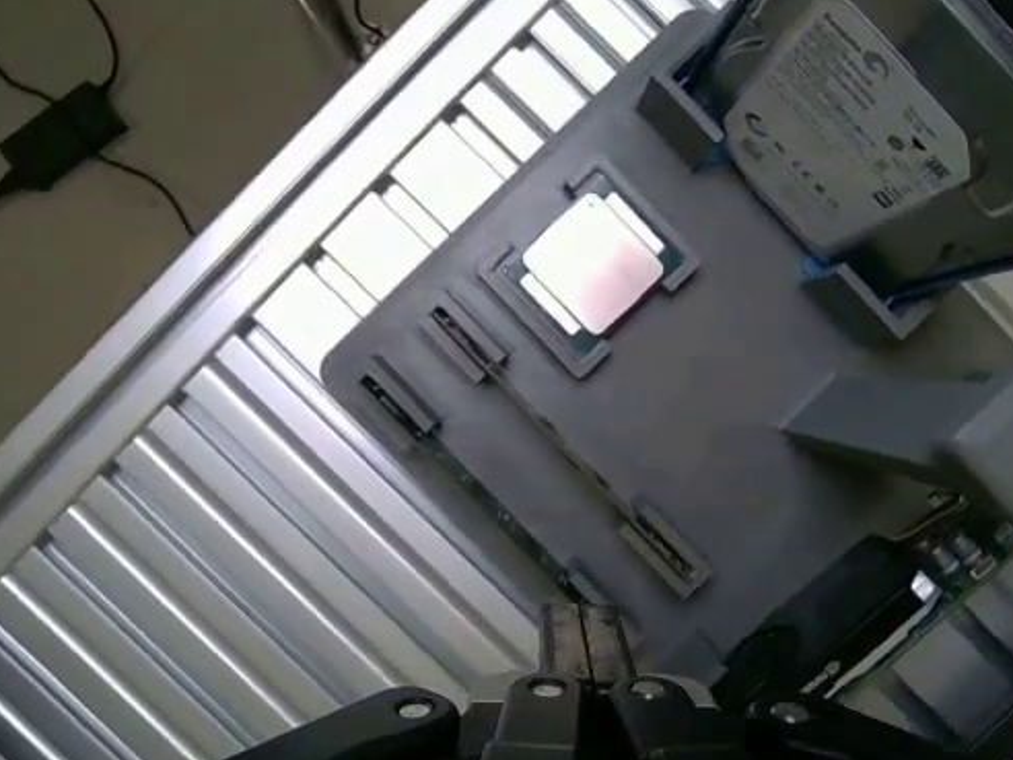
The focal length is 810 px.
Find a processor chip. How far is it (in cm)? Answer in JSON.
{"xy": [589, 268], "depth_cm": 30.1}
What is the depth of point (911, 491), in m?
0.317
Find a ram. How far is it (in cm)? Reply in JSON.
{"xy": [565, 447], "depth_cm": 31.4}
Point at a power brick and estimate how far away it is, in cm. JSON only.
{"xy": [54, 130], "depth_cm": 115.8}
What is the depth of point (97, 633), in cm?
33.0
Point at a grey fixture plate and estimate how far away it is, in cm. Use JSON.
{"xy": [744, 392], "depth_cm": 31.6}
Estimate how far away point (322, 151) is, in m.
0.322
